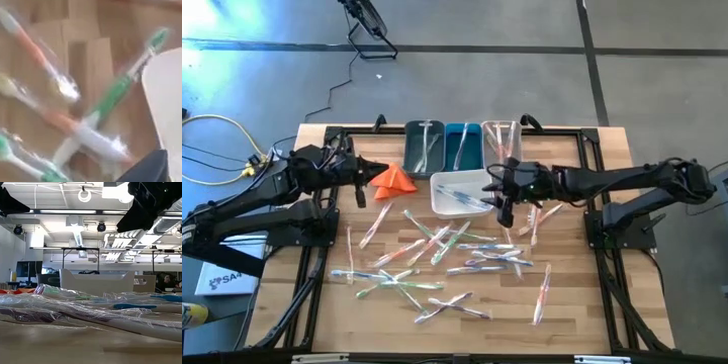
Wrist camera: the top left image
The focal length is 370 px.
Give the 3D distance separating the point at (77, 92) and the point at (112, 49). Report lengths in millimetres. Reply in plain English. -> Between the point at (77, 92) and the point at (112, 49), the distance is 63 mm.
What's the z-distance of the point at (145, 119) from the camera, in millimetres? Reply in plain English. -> The z-distance from the camera to the point at (145, 119) is 335 mm.
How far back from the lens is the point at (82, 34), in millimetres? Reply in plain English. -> The camera is separated from the point at (82, 34) by 422 mm.
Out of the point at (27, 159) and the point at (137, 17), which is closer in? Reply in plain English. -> For the point at (27, 159) versus the point at (137, 17), closer to the camera is the point at (27, 159).
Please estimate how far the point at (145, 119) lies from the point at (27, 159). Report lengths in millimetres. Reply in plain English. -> The 3D distance between the point at (145, 119) and the point at (27, 159) comes to 104 mm.
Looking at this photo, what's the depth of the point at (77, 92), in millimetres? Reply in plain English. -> The point at (77, 92) lies at roughly 370 mm from the camera.
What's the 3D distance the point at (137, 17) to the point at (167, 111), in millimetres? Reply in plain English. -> Taking depth into account, the point at (137, 17) and the point at (167, 111) are 146 mm apart.
